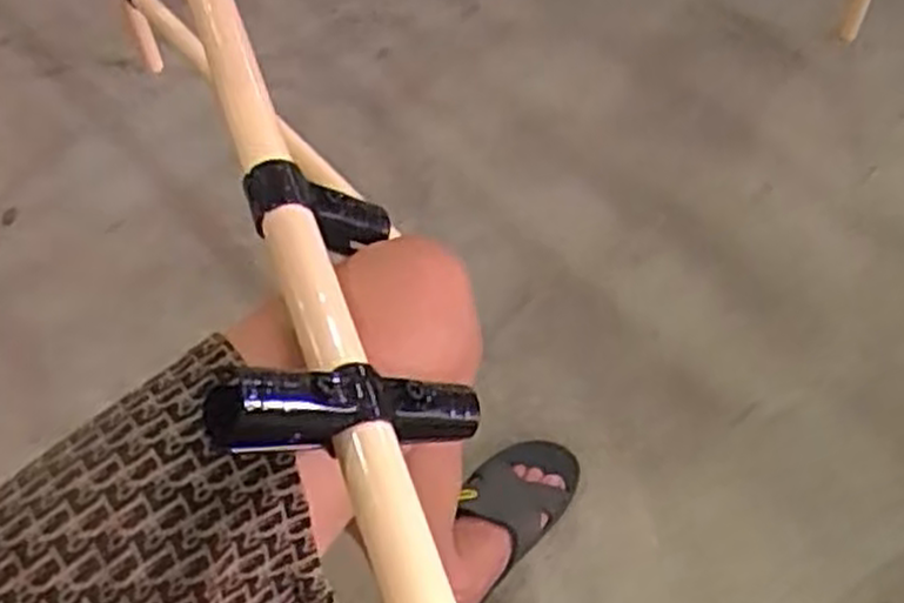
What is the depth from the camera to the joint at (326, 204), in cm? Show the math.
Edges: (243, 191), (390, 224)
True size across the line of sight ≈ 8.4 cm
Size in the image = √((390 - 243)² + (224 - 191)²) = 151 px
Focal length ≈ 910 px
Depth = focal length × true size / size in the image = 910 × 8.4 / 151 = 50.6 cm
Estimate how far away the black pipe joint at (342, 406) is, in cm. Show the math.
Edges: (202, 413), (479, 402)
True size across the line of sight ≈ 12.8 cm
Size in the image = √((479 - 202)² + (413 - 402)²) = 277 px
Depth = focal length × true size / size in the image = 910 × 12.8 / 277 = 42.1 cm
